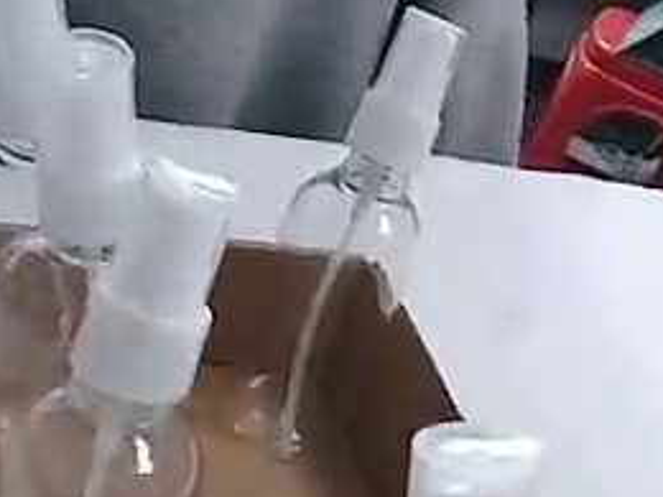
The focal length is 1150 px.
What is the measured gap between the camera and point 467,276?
0.521 metres

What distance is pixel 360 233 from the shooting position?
0.353m

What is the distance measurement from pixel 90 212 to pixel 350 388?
164mm

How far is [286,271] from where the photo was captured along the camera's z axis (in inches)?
14.90

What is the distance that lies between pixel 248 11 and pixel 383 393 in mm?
245

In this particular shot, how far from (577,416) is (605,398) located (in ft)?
0.077

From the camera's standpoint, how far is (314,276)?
376mm

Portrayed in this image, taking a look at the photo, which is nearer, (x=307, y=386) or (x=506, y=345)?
(x=307, y=386)

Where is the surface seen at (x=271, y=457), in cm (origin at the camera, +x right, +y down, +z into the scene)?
(-2.0, 7.0, 38.0)

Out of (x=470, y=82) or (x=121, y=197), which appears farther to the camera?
(x=470, y=82)

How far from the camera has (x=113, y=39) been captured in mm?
526

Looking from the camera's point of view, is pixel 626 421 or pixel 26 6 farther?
pixel 626 421

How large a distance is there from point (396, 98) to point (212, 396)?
0.130m

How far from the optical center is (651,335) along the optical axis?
0.531m

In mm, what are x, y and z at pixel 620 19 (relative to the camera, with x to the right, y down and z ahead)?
(437, -343, 1800)

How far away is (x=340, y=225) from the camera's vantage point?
1.157ft

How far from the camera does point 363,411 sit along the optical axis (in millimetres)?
390

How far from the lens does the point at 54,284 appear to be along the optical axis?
0.887 feet

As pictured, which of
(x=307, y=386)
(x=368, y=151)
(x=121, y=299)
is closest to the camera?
(x=121, y=299)

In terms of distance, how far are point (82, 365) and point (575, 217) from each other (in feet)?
1.398

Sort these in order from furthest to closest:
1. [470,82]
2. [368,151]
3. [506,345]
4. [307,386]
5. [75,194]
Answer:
1. [470,82]
2. [506,345]
3. [307,386]
4. [368,151]
5. [75,194]

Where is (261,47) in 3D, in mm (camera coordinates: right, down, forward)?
(-34, -97, 575)

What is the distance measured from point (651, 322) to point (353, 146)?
0.261m
